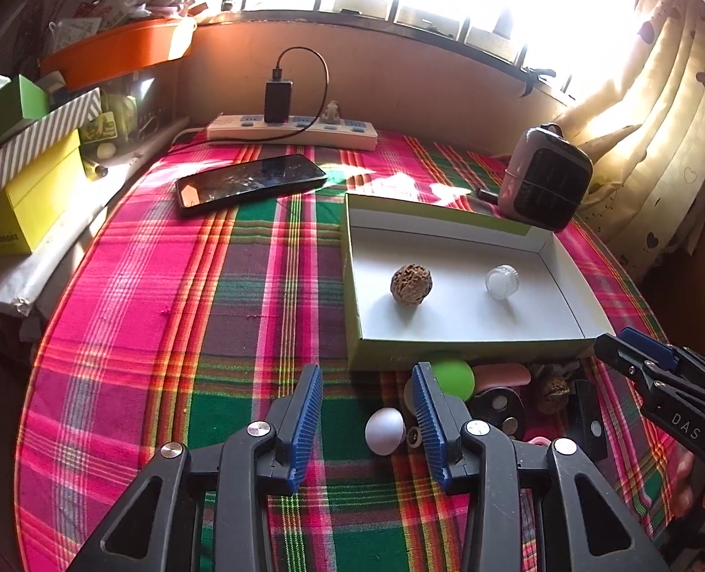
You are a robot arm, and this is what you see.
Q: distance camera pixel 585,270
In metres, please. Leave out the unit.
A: 0.321
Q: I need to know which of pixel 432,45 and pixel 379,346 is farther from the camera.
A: pixel 432,45
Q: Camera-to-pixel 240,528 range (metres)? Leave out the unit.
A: 0.042
